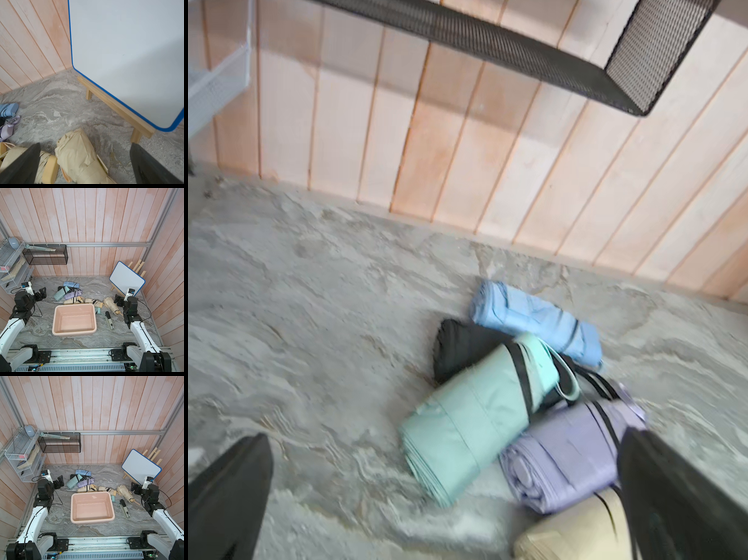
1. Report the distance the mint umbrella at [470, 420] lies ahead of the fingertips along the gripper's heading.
14.8 cm
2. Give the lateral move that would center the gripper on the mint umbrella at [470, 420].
2.0 cm to the right
